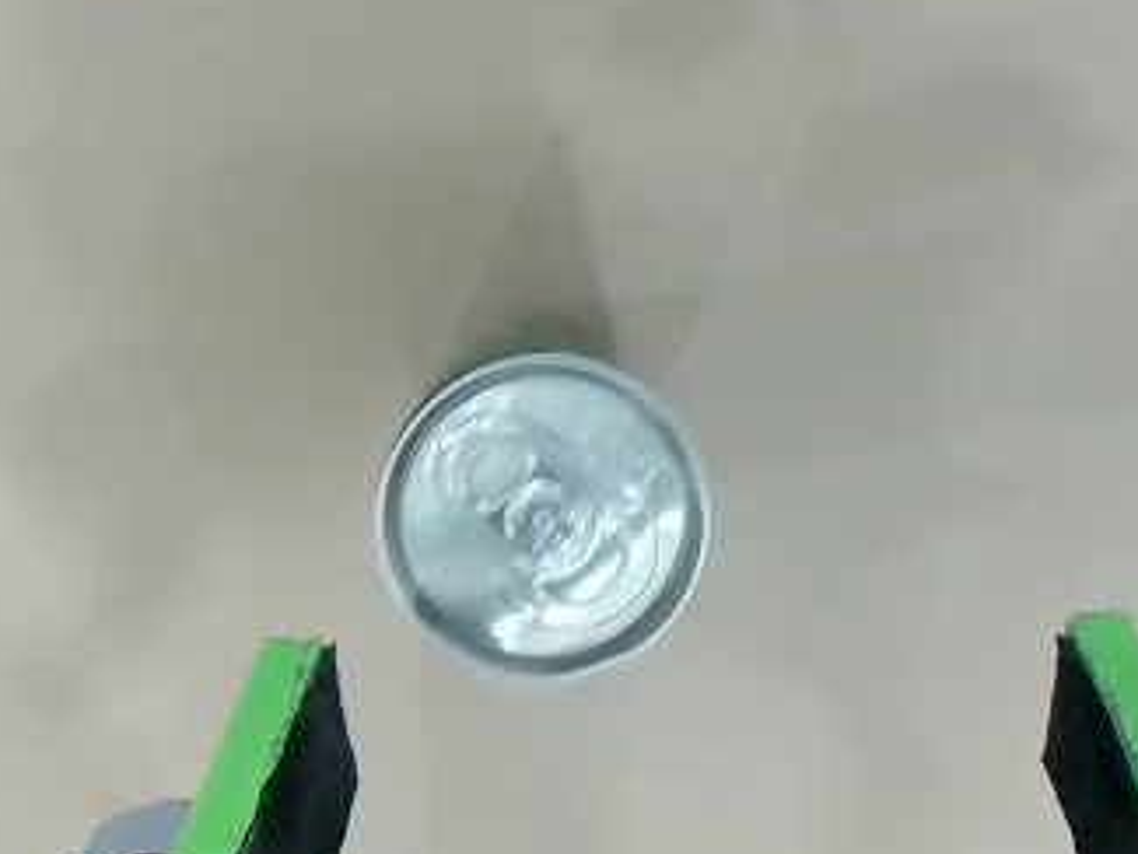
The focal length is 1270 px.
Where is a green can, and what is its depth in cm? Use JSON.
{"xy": [544, 516], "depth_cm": 19.3}
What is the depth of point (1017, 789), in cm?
34.9
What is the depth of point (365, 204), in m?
0.313
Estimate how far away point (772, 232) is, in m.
0.325
